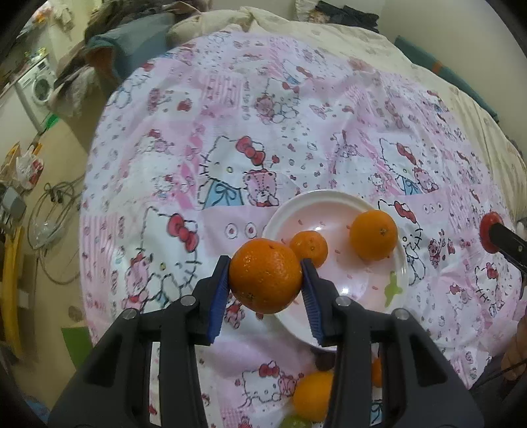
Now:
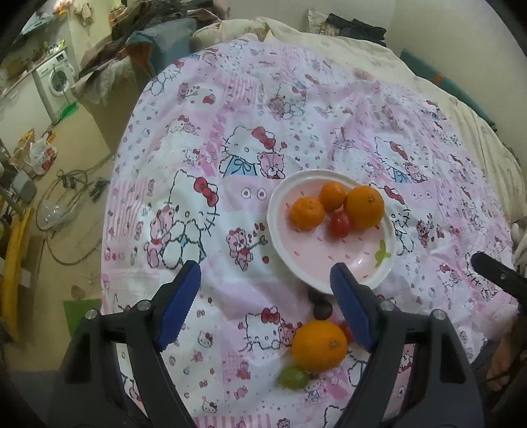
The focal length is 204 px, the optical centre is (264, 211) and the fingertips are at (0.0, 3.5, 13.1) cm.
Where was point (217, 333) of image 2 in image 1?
[214, 392]
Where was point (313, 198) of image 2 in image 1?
[314, 232]
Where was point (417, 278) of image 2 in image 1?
[428, 309]
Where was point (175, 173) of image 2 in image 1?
[145, 210]
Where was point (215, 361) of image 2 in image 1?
[215, 417]
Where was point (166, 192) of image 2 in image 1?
[137, 235]
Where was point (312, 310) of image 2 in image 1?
[313, 361]
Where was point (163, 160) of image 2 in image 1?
[132, 192]
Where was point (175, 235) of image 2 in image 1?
[152, 292]
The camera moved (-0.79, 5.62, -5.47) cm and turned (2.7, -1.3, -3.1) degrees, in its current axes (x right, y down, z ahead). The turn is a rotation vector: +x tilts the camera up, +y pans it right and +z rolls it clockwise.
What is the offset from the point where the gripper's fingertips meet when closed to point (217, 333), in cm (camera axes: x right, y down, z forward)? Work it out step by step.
Match in image 1: (214, 392)
Lens distortion: too large to triangulate
Depth by eye ≈ 18.7 cm
Right of the camera ≈ -5.1 cm
Down from the camera ≈ 13.2 cm
From the fingertips = (right, down, depth) - fingertips = (-5.1, 13.2, 18.7) - (0.0, 3.5, 13.1) = (-5.1, 9.7, 5.6) cm
Between the fingers? no
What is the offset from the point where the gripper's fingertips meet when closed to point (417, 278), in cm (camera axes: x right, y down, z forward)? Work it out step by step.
Match in image 1: (428, 309)
Lens distortion: too large to triangulate
Depth by eye ≈ 23.7 cm
Right of the camera ≈ 23.8 cm
Down from the camera ≈ 10.5 cm
From the fingertips = (right, down, depth) - fingertips = (23.8, 10.5, 23.7) - (0.0, 3.5, 13.1) = (23.8, 7.0, 10.6) cm
Between the fingers? no
